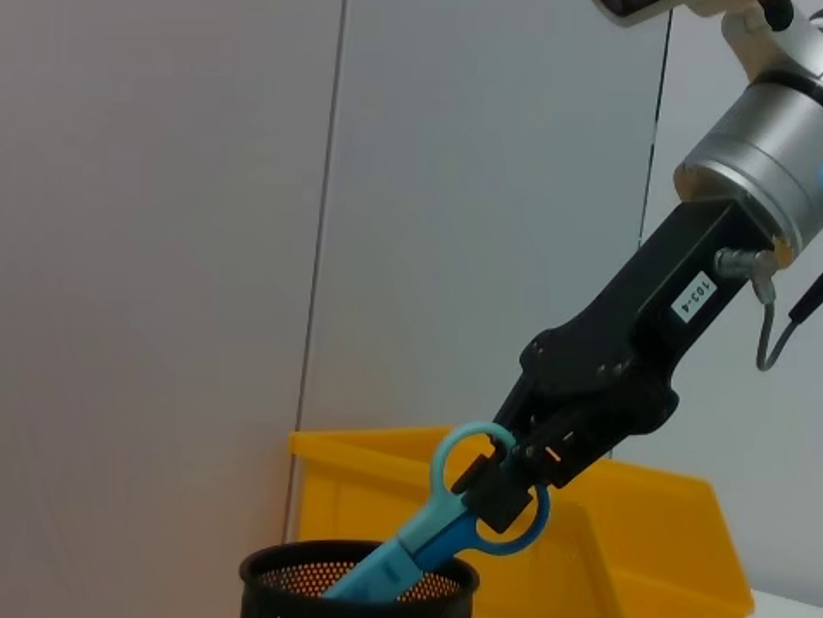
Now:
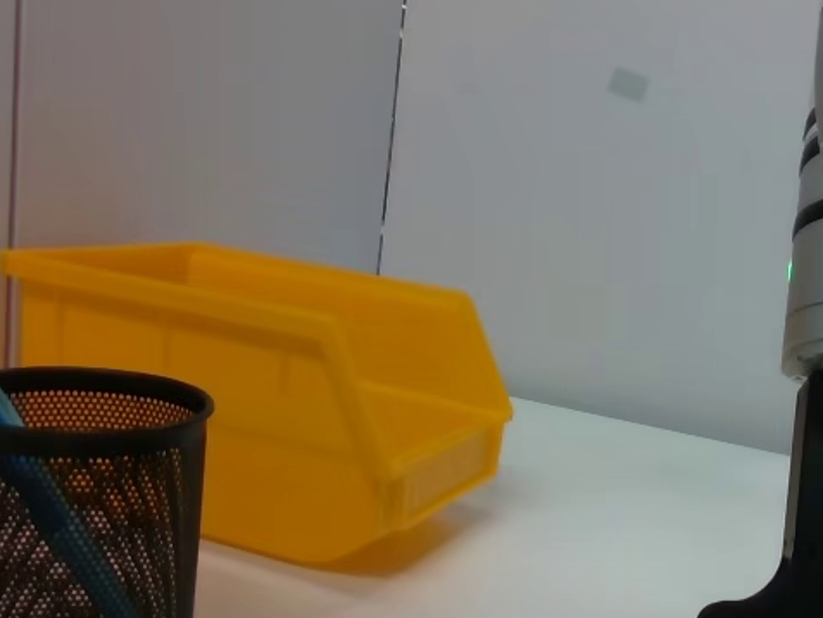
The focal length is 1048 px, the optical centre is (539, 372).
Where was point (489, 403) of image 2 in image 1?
[731, 595]
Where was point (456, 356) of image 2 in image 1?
[699, 545]
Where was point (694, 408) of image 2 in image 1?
out of view
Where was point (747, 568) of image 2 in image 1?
out of view
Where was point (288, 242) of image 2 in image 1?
hidden
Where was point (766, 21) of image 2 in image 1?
out of view
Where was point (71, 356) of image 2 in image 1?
[344, 531]
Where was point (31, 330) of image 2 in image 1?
[310, 506]
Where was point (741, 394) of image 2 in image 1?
out of view
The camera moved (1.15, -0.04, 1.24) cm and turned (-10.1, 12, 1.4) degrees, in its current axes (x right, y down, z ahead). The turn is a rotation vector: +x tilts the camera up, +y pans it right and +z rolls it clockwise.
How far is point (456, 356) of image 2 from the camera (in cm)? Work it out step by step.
Match in image 1: (699, 545)
Lens distortion: small
Without the rotation = (699, 545) rotated by (10.1, -12, -1.4) degrees = (479, 356)
Disparity in x = 479 − 456 = 23 px
Pixels from centre = 479 − 539 = -60 px
Depth = (focal length × move right − pixels from centre × move ahead) ÷ disparity = (1048 × 1.15 − (-60) × 1.24) ÷ 23 = (1205.2 − (-74.4)) ÷ 23 = 1279.6 ÷ 23 = 55.6 cm
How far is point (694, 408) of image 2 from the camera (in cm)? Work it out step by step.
Match in image 1: out of view, so can't triangulate
Depth ≈ 84.8 cm
